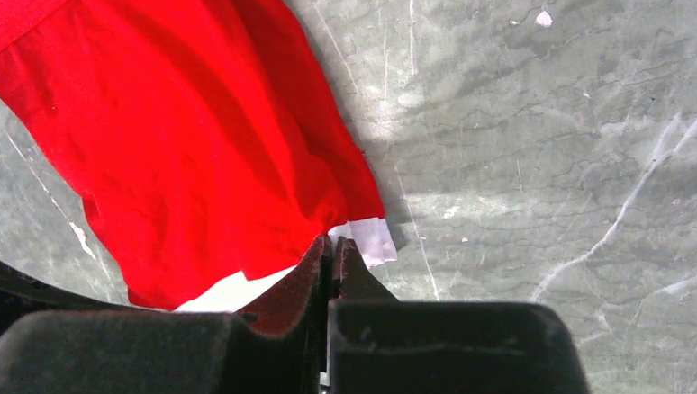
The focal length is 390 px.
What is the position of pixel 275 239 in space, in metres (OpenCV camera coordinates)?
(-0.037, 0.021, 0.196)

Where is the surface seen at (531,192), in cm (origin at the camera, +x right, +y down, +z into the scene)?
(6.7, -0.2, 14.2)

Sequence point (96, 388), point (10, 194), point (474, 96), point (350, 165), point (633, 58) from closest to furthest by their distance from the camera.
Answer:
point (96, 388) → point (633, 58) → point (474, 96) → point (350, 165) → point (10, 194)

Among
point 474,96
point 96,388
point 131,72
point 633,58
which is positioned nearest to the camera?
point 96,388

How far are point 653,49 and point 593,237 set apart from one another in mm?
66

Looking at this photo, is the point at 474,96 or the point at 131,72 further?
the point at 131,72

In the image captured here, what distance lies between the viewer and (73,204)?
11.44 inches

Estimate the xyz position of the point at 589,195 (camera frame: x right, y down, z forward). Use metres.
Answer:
(0.084, 0.000, 0.134)

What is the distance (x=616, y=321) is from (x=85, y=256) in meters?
0.374

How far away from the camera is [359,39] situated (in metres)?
0.139

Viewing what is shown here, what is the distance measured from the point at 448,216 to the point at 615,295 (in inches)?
2.79

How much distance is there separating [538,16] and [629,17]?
2.3cm

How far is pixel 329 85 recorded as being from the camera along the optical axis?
153mm

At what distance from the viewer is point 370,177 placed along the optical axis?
0.538ft

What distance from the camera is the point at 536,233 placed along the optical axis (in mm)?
150

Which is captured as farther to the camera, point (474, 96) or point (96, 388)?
point (474, 96)

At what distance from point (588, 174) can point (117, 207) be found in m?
0.229

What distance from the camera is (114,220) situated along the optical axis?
22.1 cm

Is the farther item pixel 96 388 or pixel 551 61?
pixel 551 61

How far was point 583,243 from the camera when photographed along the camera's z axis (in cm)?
14.4

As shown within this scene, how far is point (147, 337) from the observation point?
0.033 metres

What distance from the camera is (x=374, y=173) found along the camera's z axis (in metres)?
0.166

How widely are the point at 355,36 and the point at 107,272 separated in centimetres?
30.3
